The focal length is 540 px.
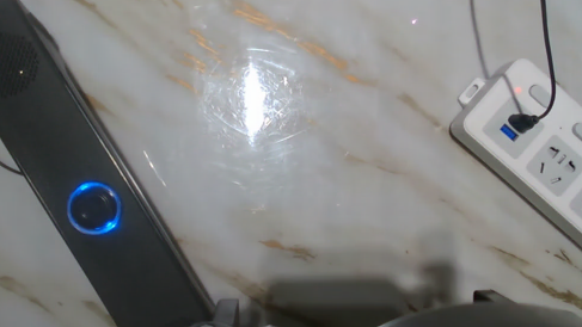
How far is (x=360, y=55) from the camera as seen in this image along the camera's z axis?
0.43 m

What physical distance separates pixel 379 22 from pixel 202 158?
175mm

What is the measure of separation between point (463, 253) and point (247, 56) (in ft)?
0.75

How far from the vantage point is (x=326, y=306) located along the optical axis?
42.5 centimetres

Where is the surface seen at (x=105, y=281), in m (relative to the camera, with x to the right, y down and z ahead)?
(-0.128, 0.081, 0.365)

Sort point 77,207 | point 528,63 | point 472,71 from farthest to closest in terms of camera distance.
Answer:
point 472,71
point 528,63
point 77,207

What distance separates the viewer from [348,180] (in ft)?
1.41

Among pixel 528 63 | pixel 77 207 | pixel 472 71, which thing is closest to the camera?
pixel 77 207

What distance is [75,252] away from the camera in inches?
14.27

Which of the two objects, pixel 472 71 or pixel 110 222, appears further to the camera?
pixel 472 71

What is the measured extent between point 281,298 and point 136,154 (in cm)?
16.2

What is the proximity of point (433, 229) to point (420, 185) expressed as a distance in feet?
0.12

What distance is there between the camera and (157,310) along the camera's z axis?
36.7 cm

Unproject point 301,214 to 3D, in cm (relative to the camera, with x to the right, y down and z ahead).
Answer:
(0.9, 4.0, 42.7)

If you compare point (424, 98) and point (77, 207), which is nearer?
point (77, 207)

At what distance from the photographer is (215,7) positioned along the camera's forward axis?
0.43m

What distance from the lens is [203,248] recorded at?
16.64 inches

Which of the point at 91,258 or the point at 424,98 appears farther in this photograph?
the point at 424,98

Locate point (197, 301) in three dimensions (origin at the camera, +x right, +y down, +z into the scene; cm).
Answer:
(-6.5, 9.6, 37.0)

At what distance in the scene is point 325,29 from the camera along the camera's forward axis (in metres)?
0.43

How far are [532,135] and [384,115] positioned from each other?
0.350ft

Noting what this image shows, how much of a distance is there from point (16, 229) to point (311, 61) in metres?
0.27

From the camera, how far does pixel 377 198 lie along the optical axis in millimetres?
430
